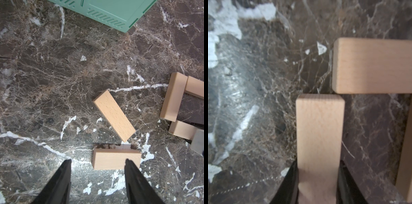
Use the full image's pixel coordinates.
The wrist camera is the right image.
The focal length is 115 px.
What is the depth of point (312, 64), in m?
0.077
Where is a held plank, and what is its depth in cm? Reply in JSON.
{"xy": [319, 132], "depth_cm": 7.2}
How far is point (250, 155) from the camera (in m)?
0.090
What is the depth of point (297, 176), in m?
0.079
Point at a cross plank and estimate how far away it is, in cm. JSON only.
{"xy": [403, 64], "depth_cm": 6.8}
